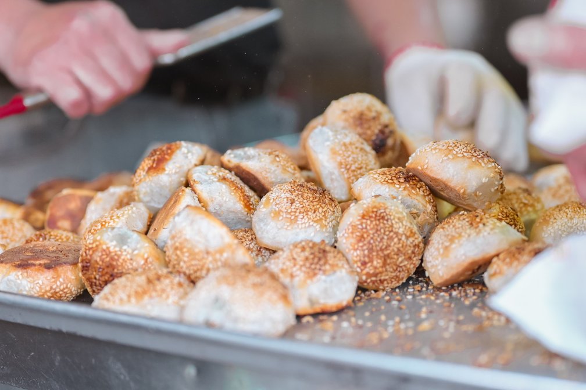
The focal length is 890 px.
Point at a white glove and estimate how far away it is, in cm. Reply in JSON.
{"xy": [457, 102], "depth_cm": 73.6}
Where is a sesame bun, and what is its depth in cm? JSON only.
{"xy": [241, 302], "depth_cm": 48.2}
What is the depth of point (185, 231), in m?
0.515
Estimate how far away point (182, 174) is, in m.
0.577
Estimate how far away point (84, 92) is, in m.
0.888
